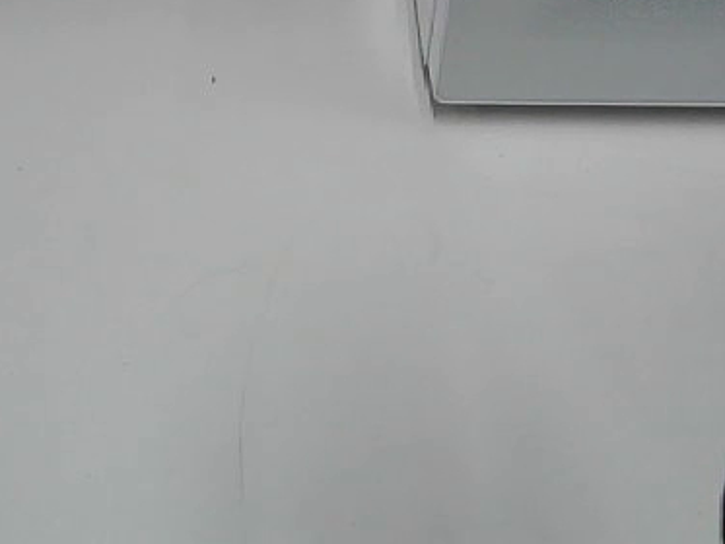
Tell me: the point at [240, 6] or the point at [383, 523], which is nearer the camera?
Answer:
point at [383, 523]
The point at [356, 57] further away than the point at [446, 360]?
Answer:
yes
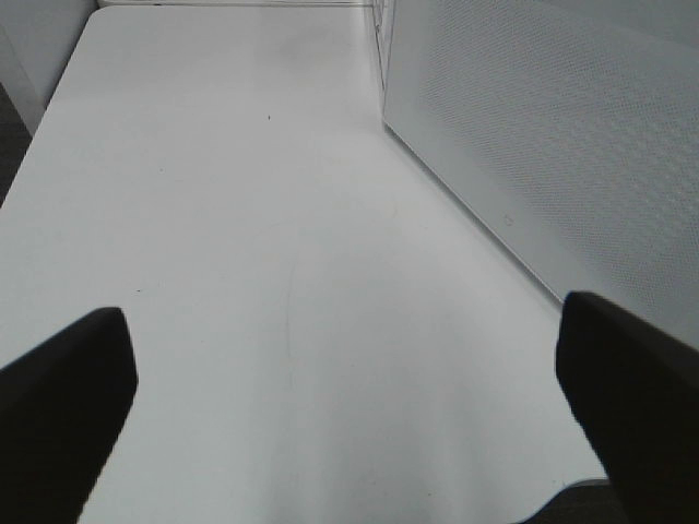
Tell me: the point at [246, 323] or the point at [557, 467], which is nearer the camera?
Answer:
point at [557, 467]
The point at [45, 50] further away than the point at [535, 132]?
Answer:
yes
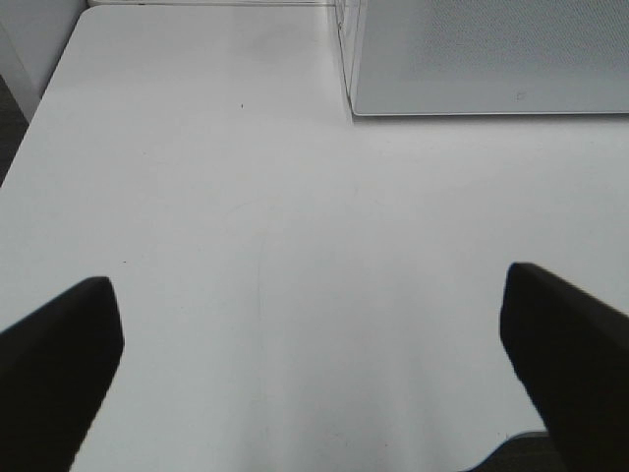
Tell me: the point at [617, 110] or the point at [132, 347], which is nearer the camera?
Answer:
point at [132, 347]
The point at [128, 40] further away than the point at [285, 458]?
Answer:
yes
